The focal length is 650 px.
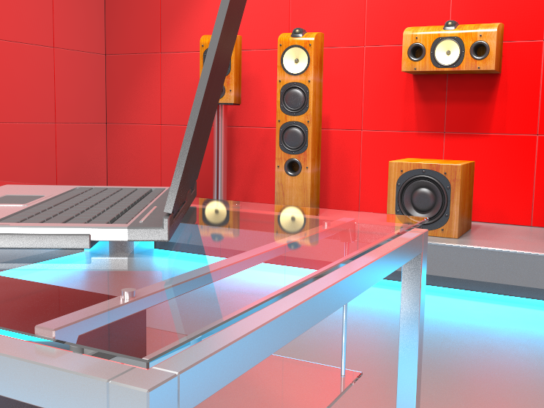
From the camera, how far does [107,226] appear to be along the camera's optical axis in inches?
22.5

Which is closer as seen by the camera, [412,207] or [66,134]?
[412,207]

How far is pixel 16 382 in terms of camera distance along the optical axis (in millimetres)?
357

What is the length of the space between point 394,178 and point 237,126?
56.3 inches

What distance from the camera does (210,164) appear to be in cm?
445

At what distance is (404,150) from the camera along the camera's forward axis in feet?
12.5

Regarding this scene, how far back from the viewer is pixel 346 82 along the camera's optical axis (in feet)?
12.9

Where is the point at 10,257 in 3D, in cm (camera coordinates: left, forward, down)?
(21, 53, 4)

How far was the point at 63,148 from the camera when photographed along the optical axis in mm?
4476

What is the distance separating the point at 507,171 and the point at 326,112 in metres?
1.13

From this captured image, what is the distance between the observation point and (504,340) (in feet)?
7.95

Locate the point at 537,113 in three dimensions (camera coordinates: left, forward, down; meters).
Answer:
(-1.43, 3.46, -0.49)

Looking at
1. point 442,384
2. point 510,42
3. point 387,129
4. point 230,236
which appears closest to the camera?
point 230,236

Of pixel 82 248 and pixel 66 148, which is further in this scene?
pixel 66 148

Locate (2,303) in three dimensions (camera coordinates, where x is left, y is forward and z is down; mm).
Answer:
(166, 403, 61)

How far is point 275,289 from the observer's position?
45 cm

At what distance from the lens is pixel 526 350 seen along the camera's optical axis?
2.32 m

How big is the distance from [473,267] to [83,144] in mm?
2923

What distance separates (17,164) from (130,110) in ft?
3.04

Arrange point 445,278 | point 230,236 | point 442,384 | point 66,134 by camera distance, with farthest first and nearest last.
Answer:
1. point 66,134
2. point 445,278
3. point 442,384
4. point 230,236

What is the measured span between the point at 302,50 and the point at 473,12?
982mm

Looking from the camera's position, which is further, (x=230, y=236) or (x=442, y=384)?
(x=442, y=384)

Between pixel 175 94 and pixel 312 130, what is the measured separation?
1.39 metres
